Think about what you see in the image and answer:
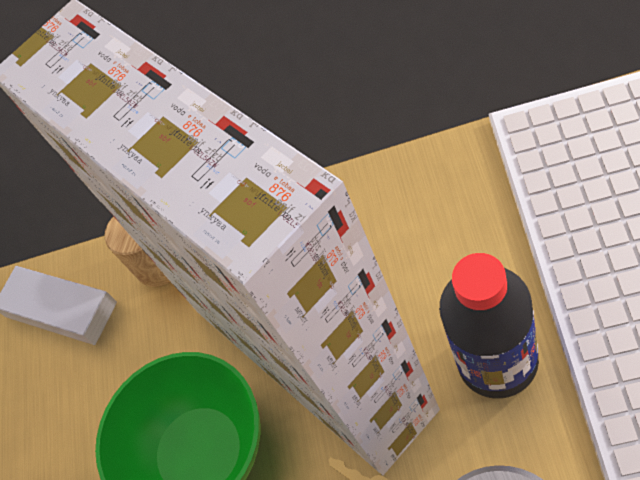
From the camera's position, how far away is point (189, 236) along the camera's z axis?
1.222ft

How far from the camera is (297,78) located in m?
1.915

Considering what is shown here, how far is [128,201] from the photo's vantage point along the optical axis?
431mm

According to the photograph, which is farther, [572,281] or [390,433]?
[572,281]

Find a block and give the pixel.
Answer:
[56, 304]

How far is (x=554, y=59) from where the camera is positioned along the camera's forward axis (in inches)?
69.77

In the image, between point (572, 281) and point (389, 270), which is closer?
point (572, 281)

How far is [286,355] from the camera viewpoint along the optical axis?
1.465ft

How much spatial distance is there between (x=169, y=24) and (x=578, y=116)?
5.155ft

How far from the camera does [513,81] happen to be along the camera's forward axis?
1771 mm

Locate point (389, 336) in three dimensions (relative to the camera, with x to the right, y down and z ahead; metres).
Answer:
(0.037, 0.052, 0.484)

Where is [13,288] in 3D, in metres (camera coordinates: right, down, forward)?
(-0.246, 0.039, 0.726)

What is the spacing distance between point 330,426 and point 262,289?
25.6 centimetres

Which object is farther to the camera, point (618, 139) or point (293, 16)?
point (293, 16)

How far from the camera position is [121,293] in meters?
0.722

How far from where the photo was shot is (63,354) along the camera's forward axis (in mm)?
708

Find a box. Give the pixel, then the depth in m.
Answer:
(230,225), 0.370 m

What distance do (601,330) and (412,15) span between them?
142.9 centimetres

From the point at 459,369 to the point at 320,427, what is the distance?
0.348ft
